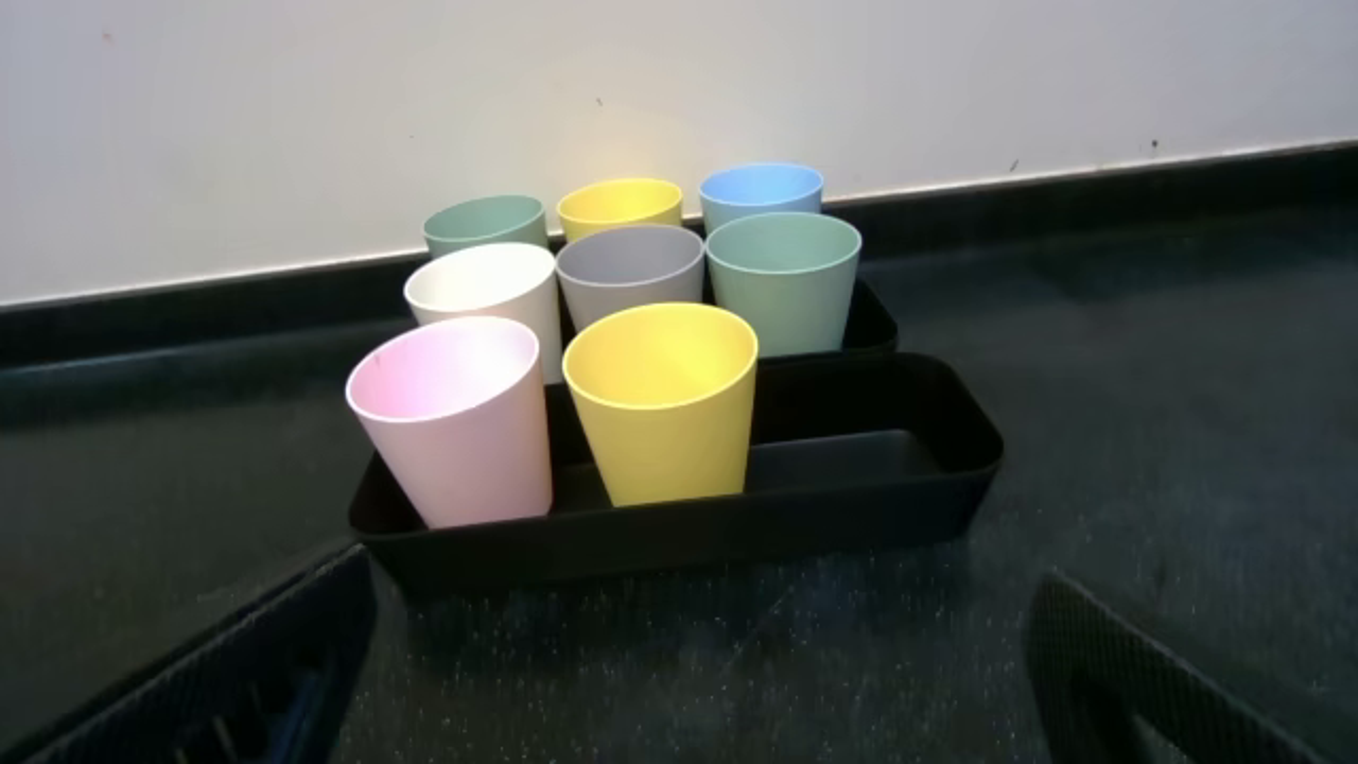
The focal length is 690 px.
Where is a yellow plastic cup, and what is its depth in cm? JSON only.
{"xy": [658, 363], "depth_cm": 30.0}
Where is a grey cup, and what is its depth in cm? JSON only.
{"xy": [629, 266], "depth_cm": 38.0}
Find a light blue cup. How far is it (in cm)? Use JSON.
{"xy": [752, 181], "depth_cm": 42.6}
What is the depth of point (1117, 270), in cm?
45.3
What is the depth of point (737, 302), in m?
0.335
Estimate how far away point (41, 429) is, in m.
0.437
